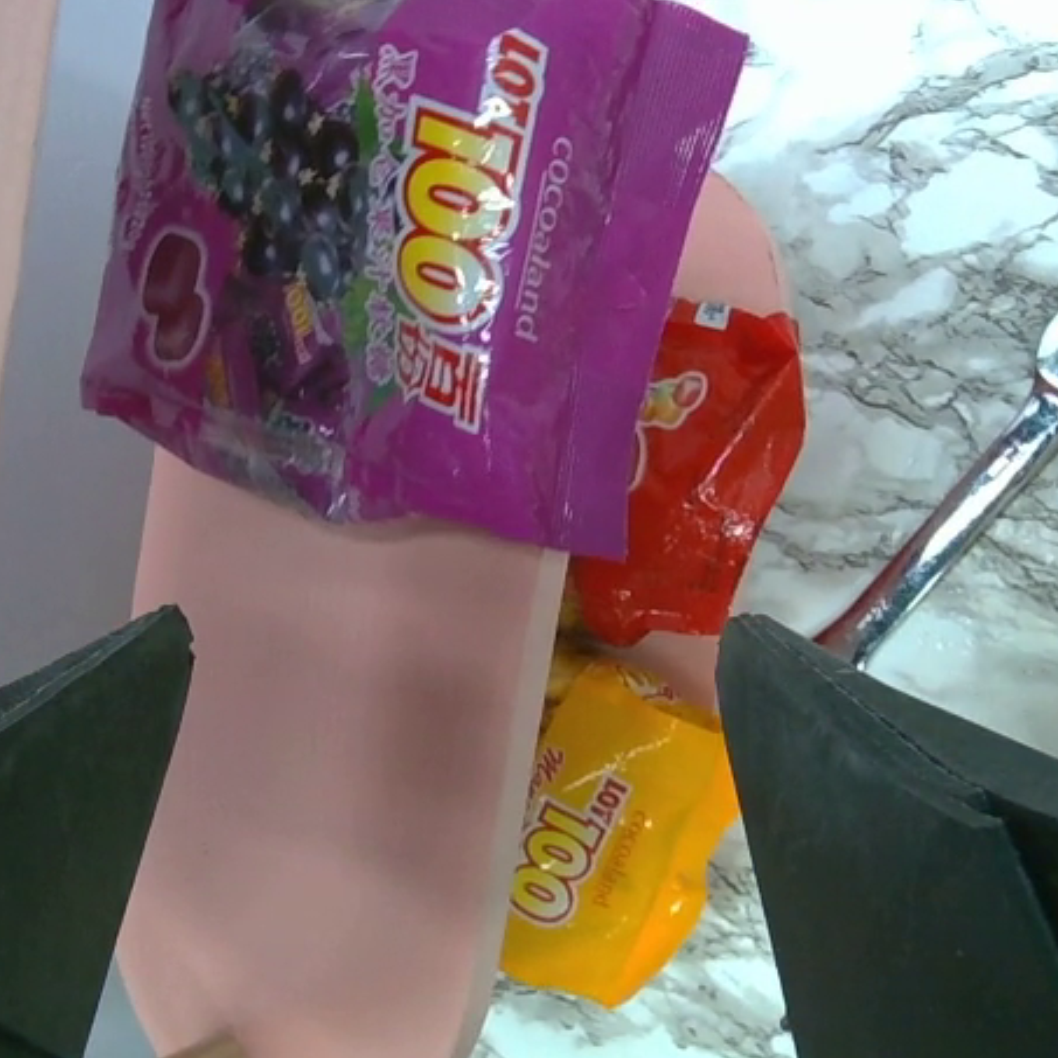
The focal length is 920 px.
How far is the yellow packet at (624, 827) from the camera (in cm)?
37.1
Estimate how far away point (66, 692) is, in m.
0.108
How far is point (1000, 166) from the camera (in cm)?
36.7
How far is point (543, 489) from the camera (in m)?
0.205
